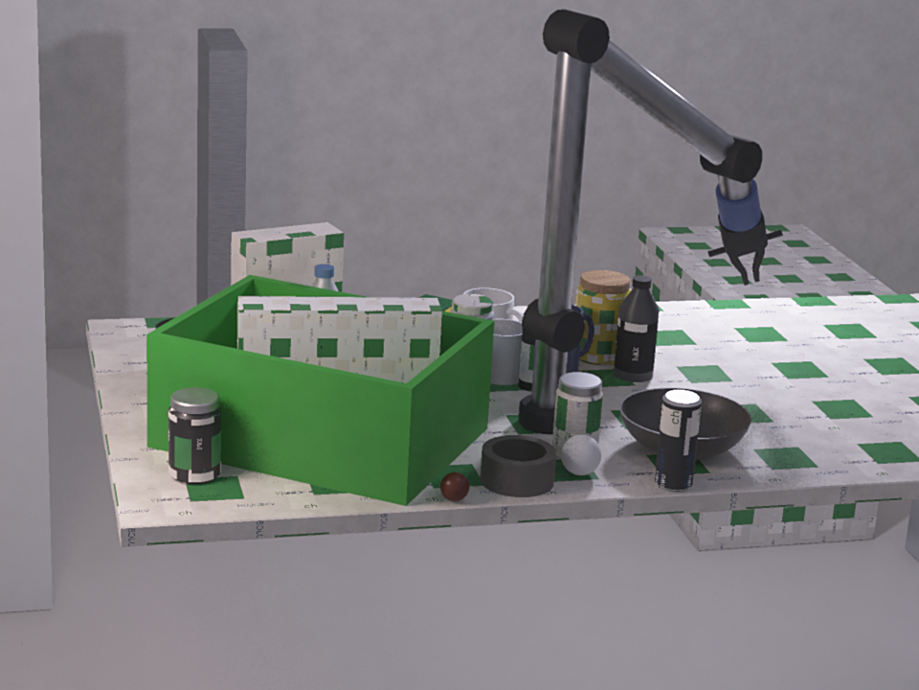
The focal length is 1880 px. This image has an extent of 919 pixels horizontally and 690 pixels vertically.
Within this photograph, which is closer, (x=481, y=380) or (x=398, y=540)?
(x=481, y=380)

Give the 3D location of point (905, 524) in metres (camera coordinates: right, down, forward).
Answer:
(1.076, 0.433, 4.534)

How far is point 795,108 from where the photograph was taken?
5.57 m

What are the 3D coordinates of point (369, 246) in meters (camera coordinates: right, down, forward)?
(-0.258, -0.283, 5.421)

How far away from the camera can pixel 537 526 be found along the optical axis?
14.489ft

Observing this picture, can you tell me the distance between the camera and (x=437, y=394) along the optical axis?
8.384ft

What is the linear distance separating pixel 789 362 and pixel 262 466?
0.98 meters

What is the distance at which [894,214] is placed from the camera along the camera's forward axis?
18.937 feet

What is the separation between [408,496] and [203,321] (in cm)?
43.0

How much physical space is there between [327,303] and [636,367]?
1.879 feet

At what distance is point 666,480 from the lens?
260.1cm

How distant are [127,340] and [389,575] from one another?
1280mm

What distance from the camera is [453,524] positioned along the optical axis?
2.53 meters

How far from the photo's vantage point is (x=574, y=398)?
8.676 ft

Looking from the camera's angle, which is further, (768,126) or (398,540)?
(768,126)

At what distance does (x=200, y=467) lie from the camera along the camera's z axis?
2534 mm

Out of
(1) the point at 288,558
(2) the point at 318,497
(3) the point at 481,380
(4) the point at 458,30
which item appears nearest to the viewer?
(2) the point at 318,497
